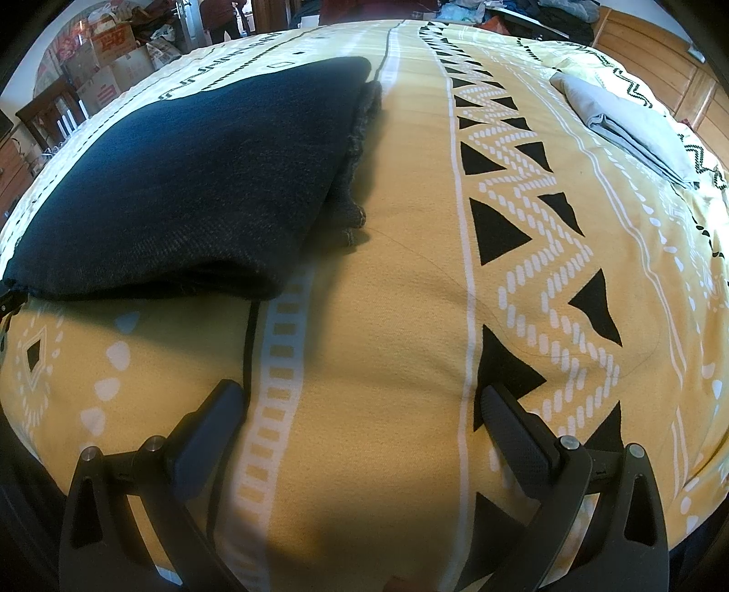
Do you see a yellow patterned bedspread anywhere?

yes

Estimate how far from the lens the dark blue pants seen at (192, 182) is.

approx. 0.100 meters

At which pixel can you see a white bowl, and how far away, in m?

not found

